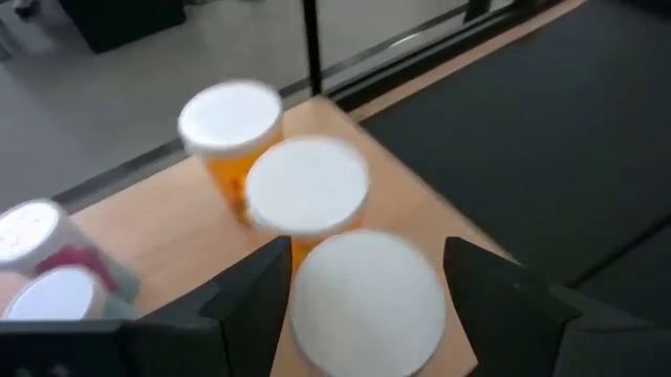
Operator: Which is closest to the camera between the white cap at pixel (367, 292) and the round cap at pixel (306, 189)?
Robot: the white cap
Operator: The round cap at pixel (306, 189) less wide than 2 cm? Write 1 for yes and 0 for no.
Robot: 0
